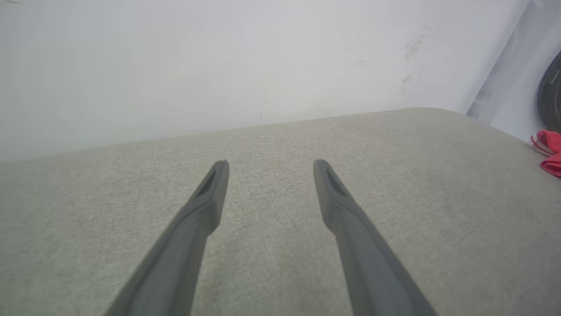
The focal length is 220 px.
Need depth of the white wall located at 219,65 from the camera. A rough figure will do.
~42 centimetres
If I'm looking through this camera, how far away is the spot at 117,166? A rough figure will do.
~23 centimetres
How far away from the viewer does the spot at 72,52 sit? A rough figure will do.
~32 centimetres
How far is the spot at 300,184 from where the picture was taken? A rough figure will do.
~22 centimetres
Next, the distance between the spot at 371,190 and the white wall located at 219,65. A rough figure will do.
~35 centimetres
